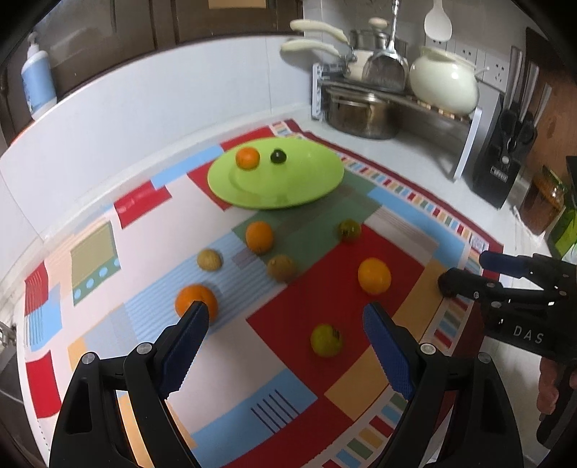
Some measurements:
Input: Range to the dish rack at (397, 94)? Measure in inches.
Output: Around 13.6 inches.
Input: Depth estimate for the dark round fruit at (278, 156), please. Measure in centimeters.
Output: Roughly 35.7 centimeters.
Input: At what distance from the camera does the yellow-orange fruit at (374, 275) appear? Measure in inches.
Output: 7.7 inches.
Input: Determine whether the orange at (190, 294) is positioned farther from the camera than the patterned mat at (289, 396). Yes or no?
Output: yes
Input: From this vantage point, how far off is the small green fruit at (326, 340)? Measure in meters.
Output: Close to 0.162 meters.
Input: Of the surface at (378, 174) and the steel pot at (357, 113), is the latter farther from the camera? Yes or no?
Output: yes
